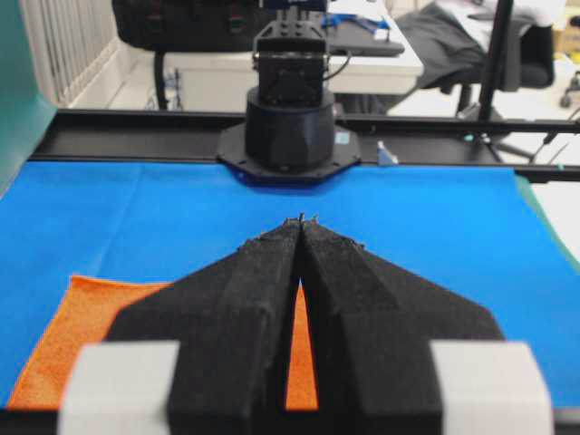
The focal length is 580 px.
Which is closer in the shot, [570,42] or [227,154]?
[227,154]

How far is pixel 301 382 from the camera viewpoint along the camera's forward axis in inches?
18.14

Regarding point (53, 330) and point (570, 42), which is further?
point (570, 42)

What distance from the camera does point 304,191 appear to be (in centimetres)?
74.1

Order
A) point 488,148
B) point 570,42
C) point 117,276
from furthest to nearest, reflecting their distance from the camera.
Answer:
1. point 570,42
2. point 488,148
3. point 117,276

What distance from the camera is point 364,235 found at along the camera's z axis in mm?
660

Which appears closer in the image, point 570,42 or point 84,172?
point 84,172

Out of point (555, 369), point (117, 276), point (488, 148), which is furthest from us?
point (488, 148)

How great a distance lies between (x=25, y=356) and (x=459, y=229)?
0.475 meters

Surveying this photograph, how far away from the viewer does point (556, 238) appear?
2.156 ft

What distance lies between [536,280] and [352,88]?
829mm

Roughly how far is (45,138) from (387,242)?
545mm

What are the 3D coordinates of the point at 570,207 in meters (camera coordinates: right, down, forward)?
(0.365, -0.009, 0.721)

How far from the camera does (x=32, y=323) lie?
0.530m

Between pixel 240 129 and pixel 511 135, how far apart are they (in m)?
0.427

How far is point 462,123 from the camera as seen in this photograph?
905mm

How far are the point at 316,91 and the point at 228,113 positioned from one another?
0.235 metres

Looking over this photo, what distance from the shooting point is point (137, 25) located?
1.229 metres

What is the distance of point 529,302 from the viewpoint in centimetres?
56.4

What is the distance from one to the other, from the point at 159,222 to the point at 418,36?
1.401 metres

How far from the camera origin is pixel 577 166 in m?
0.798

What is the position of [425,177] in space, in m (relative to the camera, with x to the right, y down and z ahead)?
(0.197, -0.050, 0.779)

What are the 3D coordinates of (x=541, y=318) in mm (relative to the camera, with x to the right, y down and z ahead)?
(248, 99, 544)
